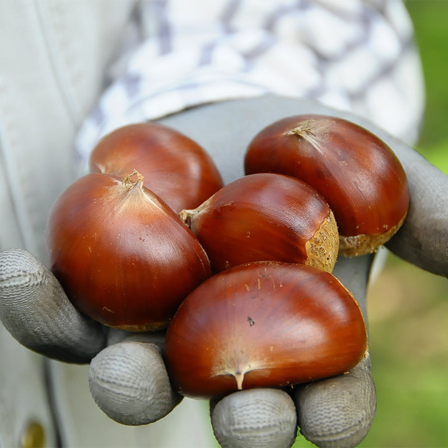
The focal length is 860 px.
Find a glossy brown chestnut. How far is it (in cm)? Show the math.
Location: (264, 330)
Edge pixels: (164, 349), (361, 313)
Apparent span = sqrt((361 - 164)**2 + (349 - 313)**2) = 200 px
True span ~ 4.3 cm
Depth = focal length * true span / apparent span = 860 * 4.3 / 200 = 18.5 cm
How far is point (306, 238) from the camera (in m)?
0.203
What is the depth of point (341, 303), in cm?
18.8
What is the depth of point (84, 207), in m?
0.202
